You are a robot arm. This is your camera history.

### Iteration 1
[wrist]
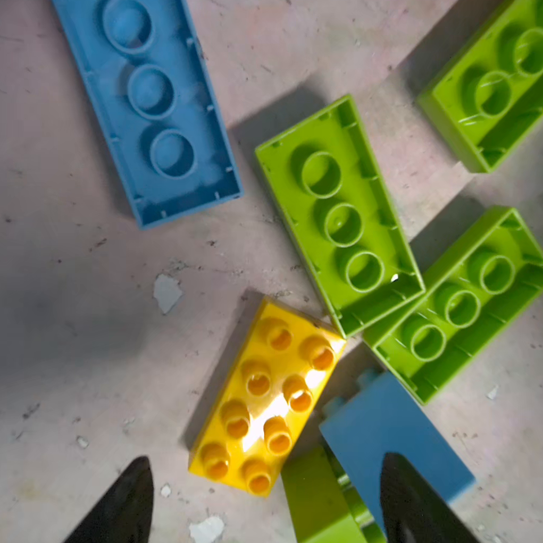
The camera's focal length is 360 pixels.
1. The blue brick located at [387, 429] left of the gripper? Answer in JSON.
{"estimate": false}
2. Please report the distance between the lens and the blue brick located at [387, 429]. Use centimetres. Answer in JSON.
{"estimate_cm": 12.0}

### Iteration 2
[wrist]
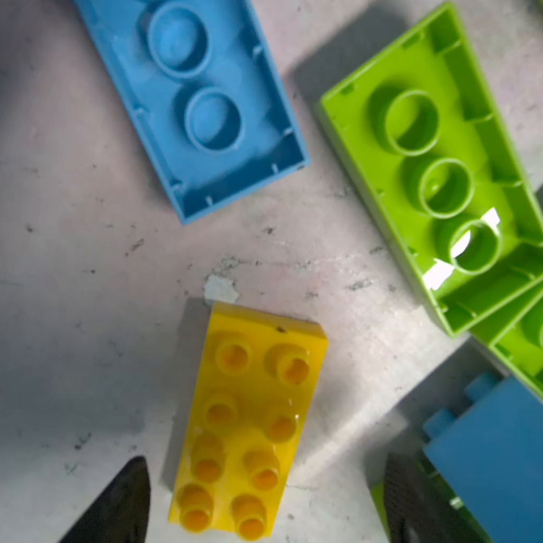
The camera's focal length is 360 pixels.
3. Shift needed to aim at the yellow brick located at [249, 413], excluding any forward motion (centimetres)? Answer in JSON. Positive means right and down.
{"right_cm": -0.3, "down_cm": -1.2}

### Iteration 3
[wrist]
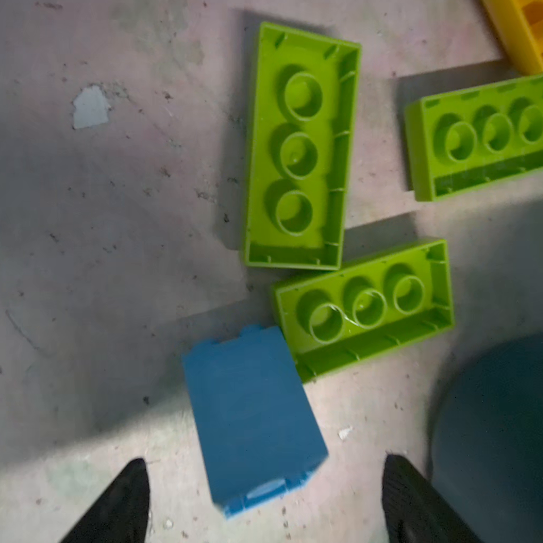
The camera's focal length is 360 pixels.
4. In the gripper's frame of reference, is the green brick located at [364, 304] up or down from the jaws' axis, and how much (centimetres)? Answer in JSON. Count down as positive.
{"down_cm": -1.9}
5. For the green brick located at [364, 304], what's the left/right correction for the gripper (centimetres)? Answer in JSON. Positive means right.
{"right_cm": 3.6}
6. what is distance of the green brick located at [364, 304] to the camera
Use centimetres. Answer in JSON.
{"estimate_cm": 12.6}
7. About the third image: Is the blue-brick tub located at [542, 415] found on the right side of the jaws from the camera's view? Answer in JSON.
{"estimate": true}

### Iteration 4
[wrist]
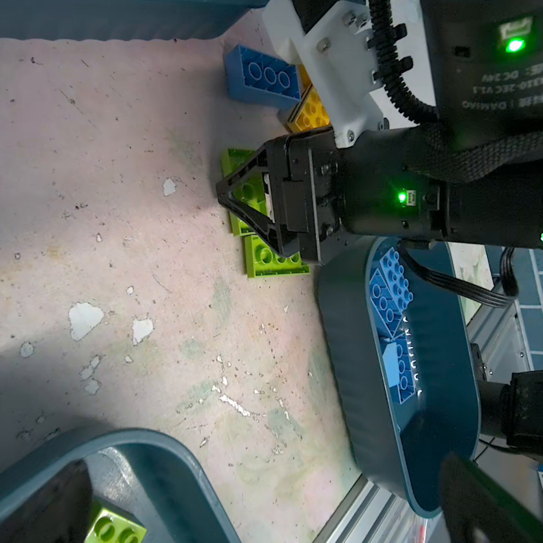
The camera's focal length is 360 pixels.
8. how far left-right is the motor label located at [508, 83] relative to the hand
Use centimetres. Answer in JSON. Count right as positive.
{"right_cm": 8.0}
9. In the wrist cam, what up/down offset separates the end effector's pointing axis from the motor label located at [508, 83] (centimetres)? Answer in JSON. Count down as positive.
{"down_cm": -8.4}
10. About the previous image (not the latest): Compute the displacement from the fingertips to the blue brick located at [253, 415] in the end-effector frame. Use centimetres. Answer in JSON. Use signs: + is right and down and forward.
{"right_cm": -0.3, "down_cm": -0.9, "forward_cm": 0.9}

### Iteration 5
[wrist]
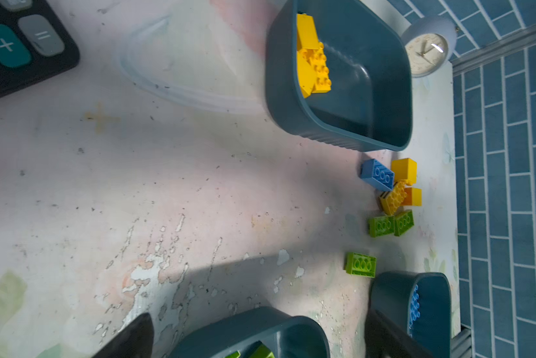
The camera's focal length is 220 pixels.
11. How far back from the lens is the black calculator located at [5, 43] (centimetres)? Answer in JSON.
{"estimate_cm": 14.4}
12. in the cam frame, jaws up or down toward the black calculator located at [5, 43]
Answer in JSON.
{"estimate": "up"}
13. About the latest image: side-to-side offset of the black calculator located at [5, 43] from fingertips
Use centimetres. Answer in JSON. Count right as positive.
{"right_cm": -16.4}
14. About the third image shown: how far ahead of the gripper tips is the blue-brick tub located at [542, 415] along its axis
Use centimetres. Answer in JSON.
{"estimate_cm": 1.7}
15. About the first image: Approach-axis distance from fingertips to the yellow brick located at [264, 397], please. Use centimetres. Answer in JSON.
{"estimate_cm": 3.1}
